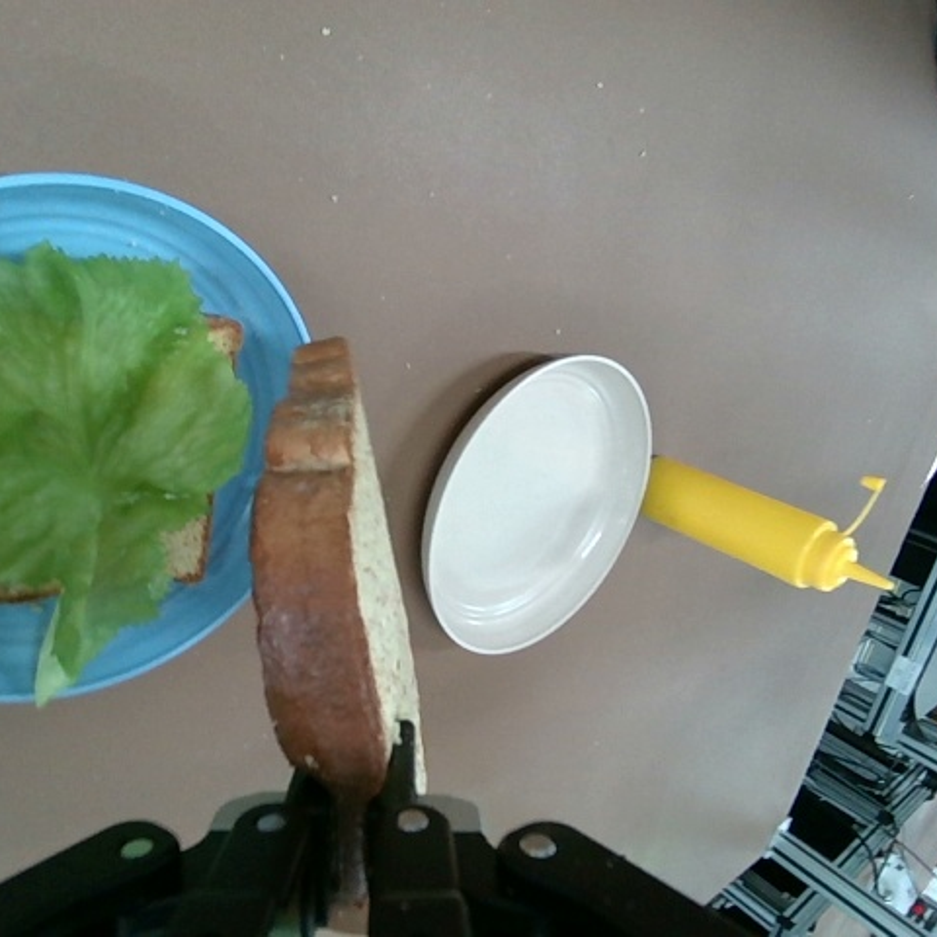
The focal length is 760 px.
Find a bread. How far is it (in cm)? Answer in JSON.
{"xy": [332, 625], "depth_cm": 12.6}
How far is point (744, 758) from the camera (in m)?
1.04
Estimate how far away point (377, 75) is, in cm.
32.7
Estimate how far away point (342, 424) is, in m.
0.15
